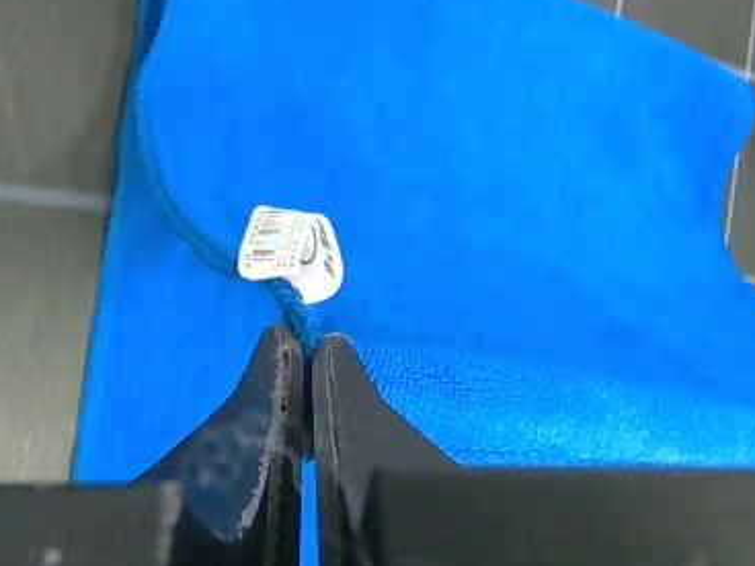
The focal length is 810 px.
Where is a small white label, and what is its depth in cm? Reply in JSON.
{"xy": [290, 245], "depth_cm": 15.7}
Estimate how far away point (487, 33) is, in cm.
32.1
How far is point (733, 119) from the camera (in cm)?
39.9
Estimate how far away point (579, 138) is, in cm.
35.1
